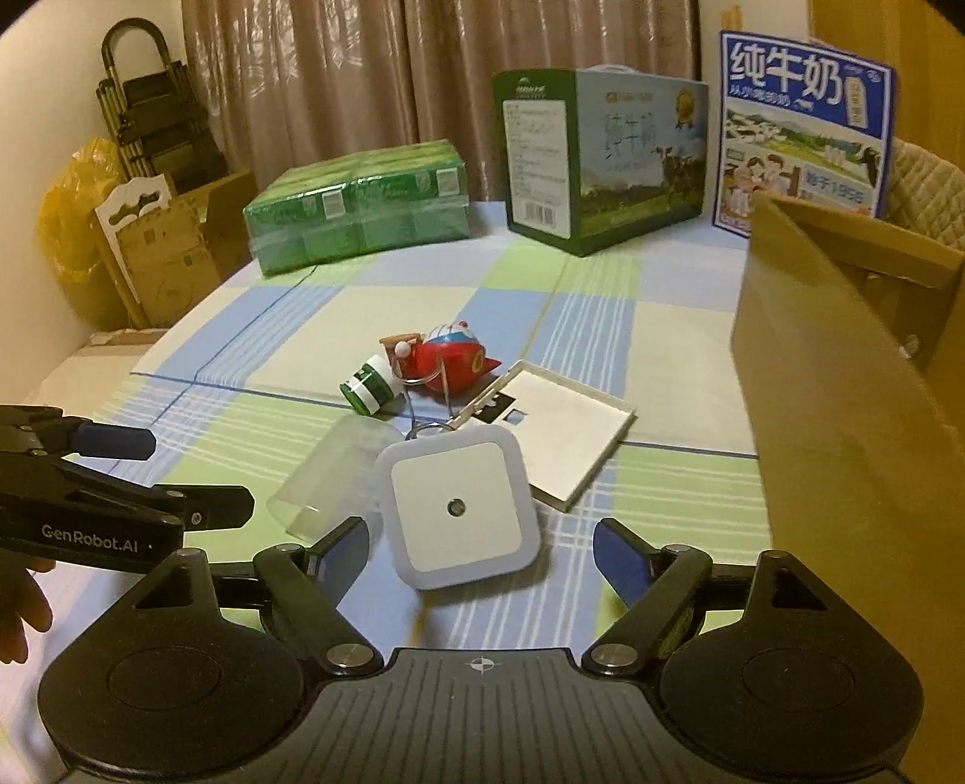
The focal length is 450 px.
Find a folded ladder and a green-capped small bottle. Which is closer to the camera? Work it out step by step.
Folded ladder: pixel (149, 120), depth ~ 107.8 cm
Green-capped small bottle: pixel (368, 392), depth ~ 27.9 cm
Comparison: 27.9 < 107.8
Answer: green-capped small bottle
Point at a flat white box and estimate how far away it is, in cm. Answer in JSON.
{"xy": [556, 426], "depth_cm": 26.9}
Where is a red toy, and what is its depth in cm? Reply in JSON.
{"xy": [450, 356], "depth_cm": 27.1}
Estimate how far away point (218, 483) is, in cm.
25.8
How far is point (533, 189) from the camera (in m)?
0.445
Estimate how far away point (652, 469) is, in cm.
23.9
